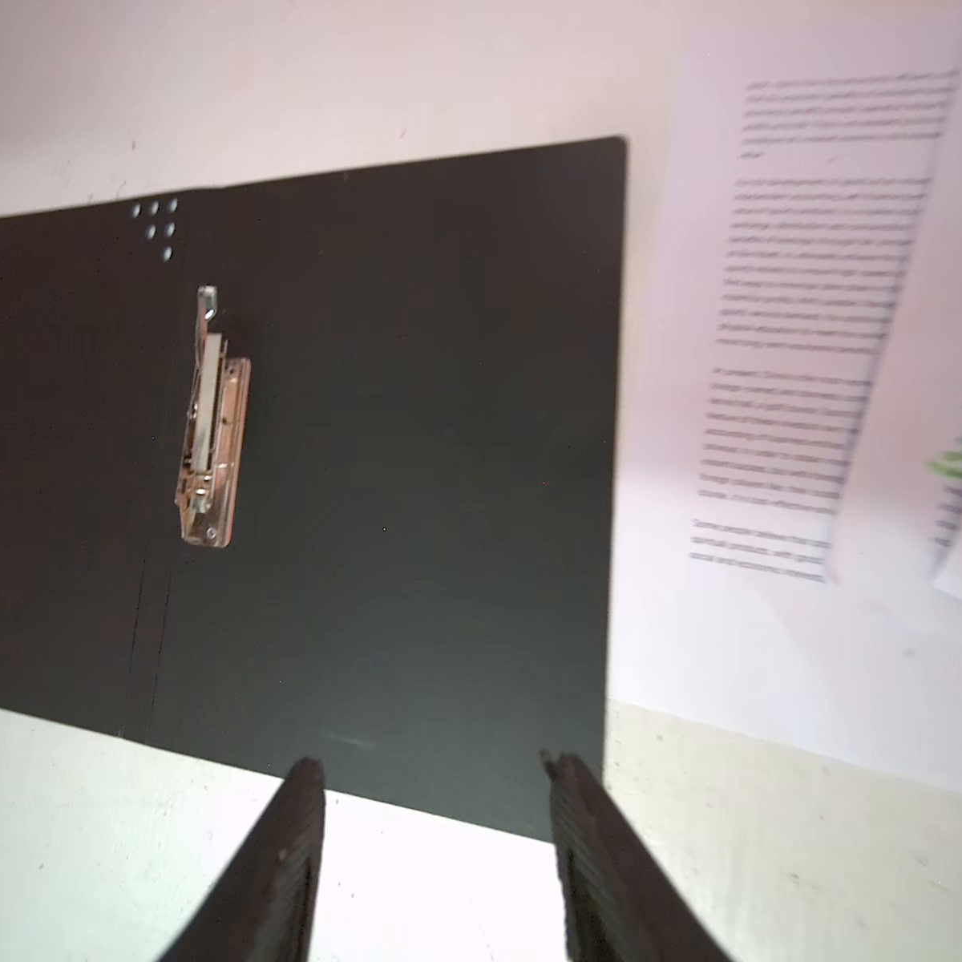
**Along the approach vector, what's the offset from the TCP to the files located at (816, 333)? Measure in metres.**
0.169 m.

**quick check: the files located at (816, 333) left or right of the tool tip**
Right.

